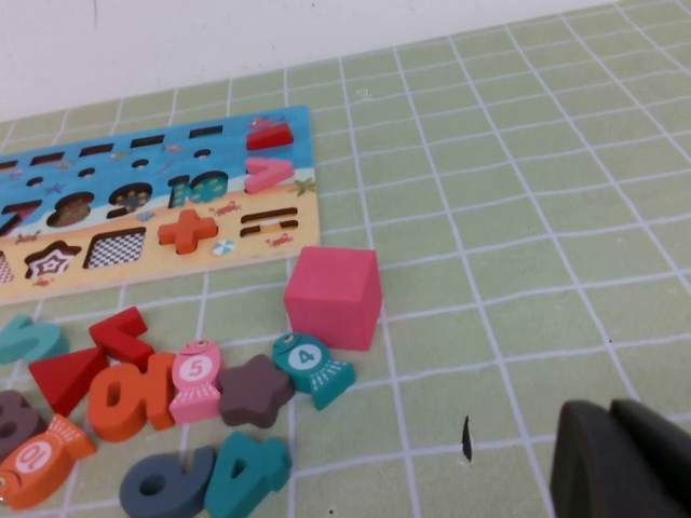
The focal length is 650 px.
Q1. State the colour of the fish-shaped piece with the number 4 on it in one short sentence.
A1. The fish-shaped piece with the number 4 is teal.

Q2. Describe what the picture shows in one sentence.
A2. A pink cube, a colourful puzzle board and a scatter of number, fish and shape pieces lie on a green tiled surface, with a dark object at the lower right edge.

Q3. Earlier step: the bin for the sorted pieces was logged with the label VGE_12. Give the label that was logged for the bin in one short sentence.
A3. The bin was logged with the label VGE_12.

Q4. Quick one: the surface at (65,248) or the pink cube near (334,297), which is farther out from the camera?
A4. The surface at (65,248)

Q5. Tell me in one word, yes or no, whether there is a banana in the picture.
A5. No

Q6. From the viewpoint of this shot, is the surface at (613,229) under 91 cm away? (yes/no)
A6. Yes

